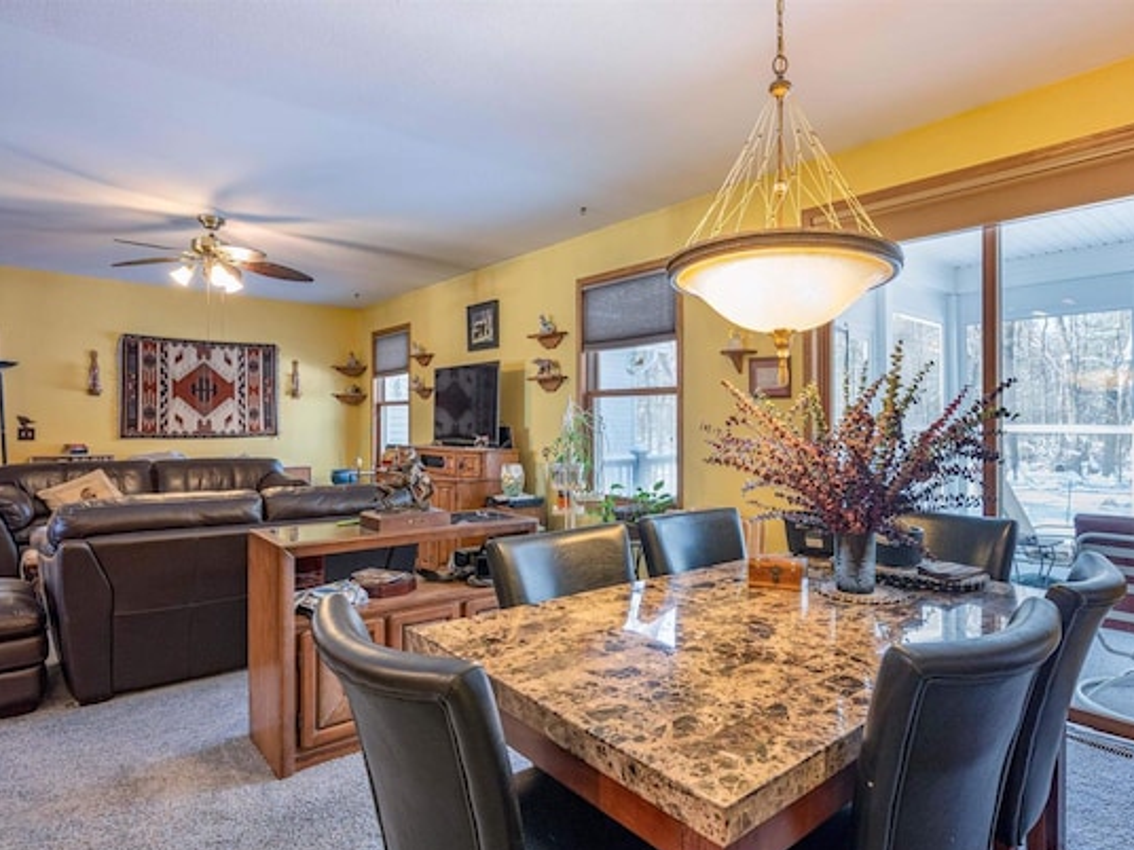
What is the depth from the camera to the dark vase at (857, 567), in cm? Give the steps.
Opposite edges: (854, 533), (854, 594)
Actual size across the view ≈ 16.9 cm
Size in pixels = 594 − 533 = 61 px
Focal length ≈ 650 px
Distance from the camera = focal length × actual size / size in pixels = 650 × 16.9 / 61 = 180.1 cm
